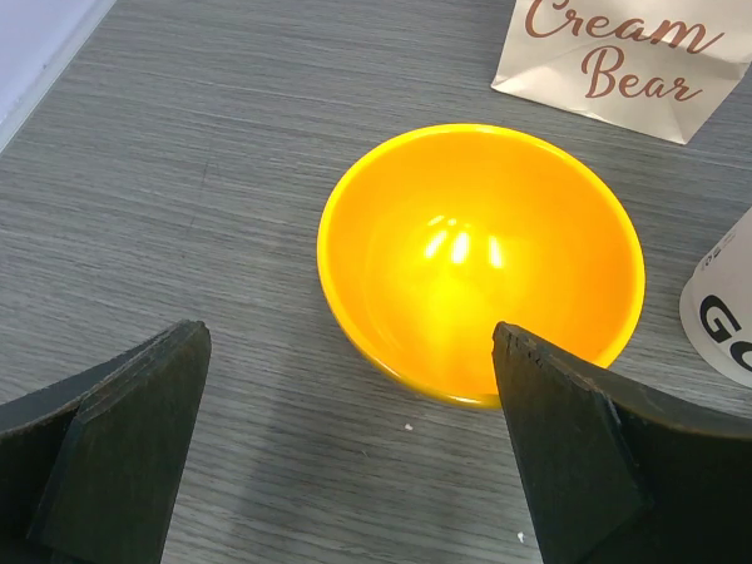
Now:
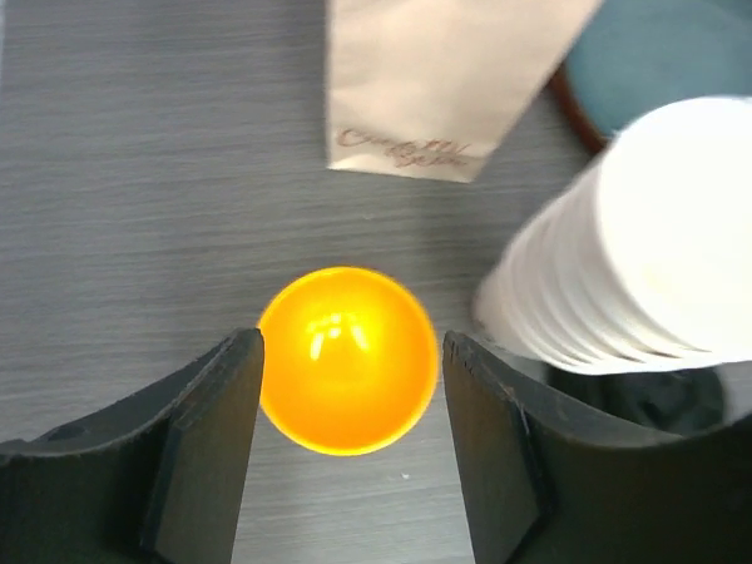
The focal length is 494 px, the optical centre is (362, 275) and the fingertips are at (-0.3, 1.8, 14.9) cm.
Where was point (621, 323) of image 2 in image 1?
out of view
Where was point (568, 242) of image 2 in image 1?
out of view
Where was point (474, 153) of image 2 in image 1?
[727, 52]
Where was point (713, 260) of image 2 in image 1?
out of view
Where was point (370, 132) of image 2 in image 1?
out of view
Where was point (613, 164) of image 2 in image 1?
out of view
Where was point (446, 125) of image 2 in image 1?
out of view
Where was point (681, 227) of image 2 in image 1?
out of view
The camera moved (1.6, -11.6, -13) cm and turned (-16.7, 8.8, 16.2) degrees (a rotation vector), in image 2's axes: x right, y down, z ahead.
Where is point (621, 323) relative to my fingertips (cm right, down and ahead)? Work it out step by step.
Same point in image 1: out of view, so can't triangulate
Depth by eye ≈ 16.6 cm
Right of the camera = (x - centre x) * depth / focal length = (621 - 362) * 16.6 / 494 = 8.7 cm
Down from the camera = (y - centre y) * depth / focal length = (323 - 275) * 16.6 / 494 = 1.6 cm
Offset = (right, down, depth) - fingertips = (8.7, 1.6, 16.6) - (-0.3, 1.8, 14.9) = (9.0, -0.2, 1.7) cm
Between the fingers? no
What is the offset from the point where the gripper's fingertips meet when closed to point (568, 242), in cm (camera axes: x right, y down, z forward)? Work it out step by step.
Same point in image 1: out of view, so can't triangulate
Depth by eye ≈ 17.9 cm
Right of the camera = (x - centre x) * depth / focal length = (568 - 362) * 17.9 / 494 = 7.5 cm
Down from the camera = (y - centre y) * depth / focal length = (242 - 275) * 17.9 / 494 = -1.2 cm
Offset = (right, down, depth) - fingertips = (7.5, -1.2, 17.9) - (-0.3, 1.8, 14.9) = (7.8, -3.0, 3.0) cm
Between the fingers? no
